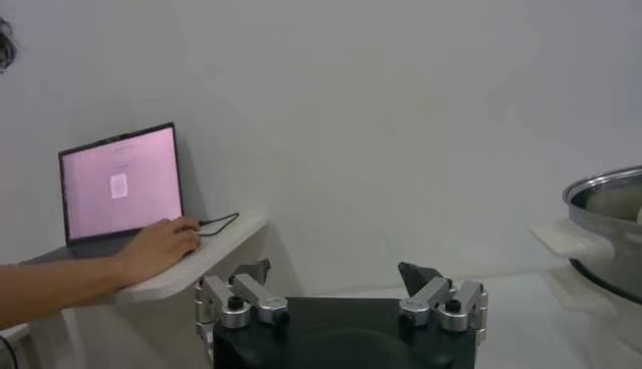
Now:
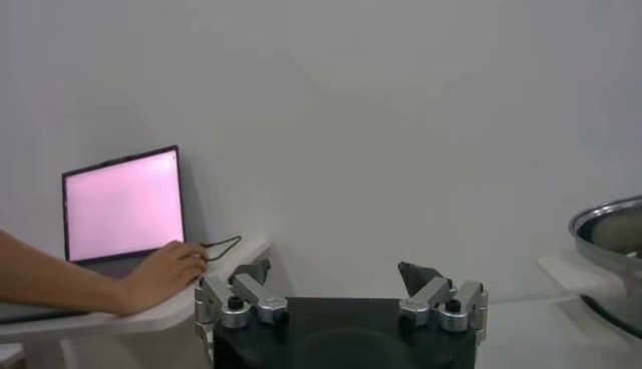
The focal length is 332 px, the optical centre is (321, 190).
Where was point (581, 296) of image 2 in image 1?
[571, 261]
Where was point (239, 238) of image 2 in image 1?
[236, 214]
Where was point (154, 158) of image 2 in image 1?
[151, 136]
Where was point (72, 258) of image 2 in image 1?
[73, 235]
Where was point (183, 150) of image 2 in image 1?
[179, 127]
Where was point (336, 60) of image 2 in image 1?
[333, 32]
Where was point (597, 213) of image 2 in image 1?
[591, 183]
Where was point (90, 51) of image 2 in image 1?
[82, 25]
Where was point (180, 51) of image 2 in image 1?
[173, 24]
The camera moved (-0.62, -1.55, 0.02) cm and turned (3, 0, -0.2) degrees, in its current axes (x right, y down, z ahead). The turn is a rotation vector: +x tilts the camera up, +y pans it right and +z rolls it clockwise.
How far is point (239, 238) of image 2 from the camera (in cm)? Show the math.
Match in image 1: (236, 214)
Lens distortion: small
Corrected for the turn = (236, 214) rotated by (-3, 0, 0.2) degrees = (235, 231)
Shift in y = 231 - 238 = -7 px, too small to triangulate
Depth ≈ 77.8 cm
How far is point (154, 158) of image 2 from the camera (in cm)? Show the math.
Match in image 1: (151, 136)
Lens distortion: small
Corrected for the turn = (151, 136) rotated by (-3, 0, 0.2) degrees = (152, 153)
Shift in y = 153 - 158 = -5 px, too small to triangulate
Depth ≈ 79.4 cm
